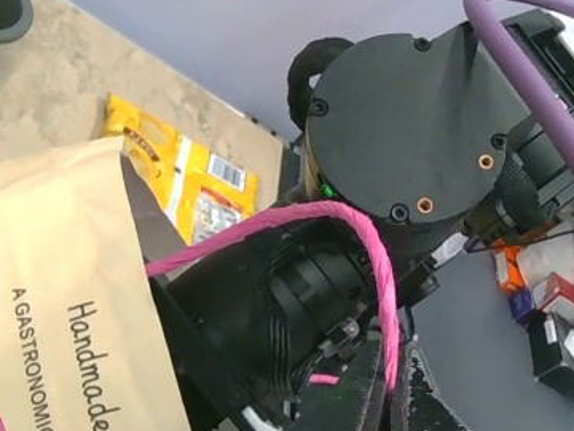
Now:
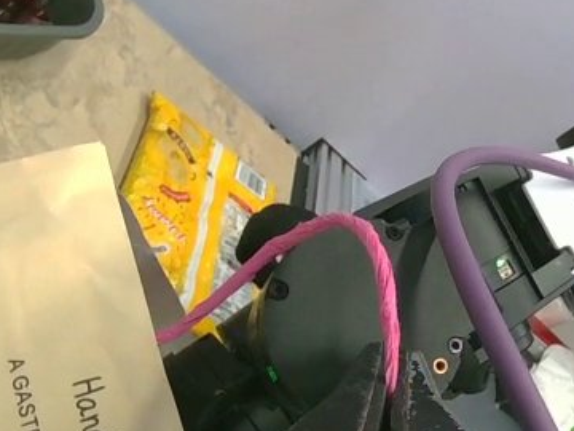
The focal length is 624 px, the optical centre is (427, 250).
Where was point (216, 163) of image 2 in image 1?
[184, 159]
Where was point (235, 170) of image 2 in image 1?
[207, 163]
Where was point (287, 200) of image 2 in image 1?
[274, 189]
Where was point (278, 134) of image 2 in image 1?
[261, 127]
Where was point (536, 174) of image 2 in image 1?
moved
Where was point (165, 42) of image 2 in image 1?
[123, 46]
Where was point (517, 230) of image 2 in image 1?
moved
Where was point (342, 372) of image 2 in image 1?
moved
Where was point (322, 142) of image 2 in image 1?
hidden
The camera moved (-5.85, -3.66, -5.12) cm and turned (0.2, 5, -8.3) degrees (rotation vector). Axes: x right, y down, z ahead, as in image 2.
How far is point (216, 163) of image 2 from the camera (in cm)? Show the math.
Same point in image 1: (184, 159)
Lens distortion: small
With the camera's turn undone = (184, 159) rotated by (-0.2, -5, 8.3) degrees = (136, 118)
Parallax in x = 136 - 216 = -80 px
Pixels from centre = 136 - 427 = -291 px
Depth = (focal length × move right - pixels from centre × move ahead) / parallax = (624 × (-5.85) - (-291) × (-5.12)) / (-80) = (-3650.4 - 1489.92) / (-80) = -5140.32 / (-80) = 64.3 cm
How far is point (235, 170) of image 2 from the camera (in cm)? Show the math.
Same point in image 1: (207, 163)
Lens distortion: small
With the camera's turn undone = (207, 163) rotated by (-0.2, -5, 8.3) degrees = (159, 126)
Parallax in x = 159 - 235 = -76 px
Pixels from centre = 159 - 427 = -268 px
Depth = (focal length × move right - pixels from centre × move ahead) / parallax = (624 × (-5.85) - (-268) × (-5.12)) / (-76) = (-3650.4 - 1372.16) / (-76) = -5022.56 / (-76) = 66.1 cm
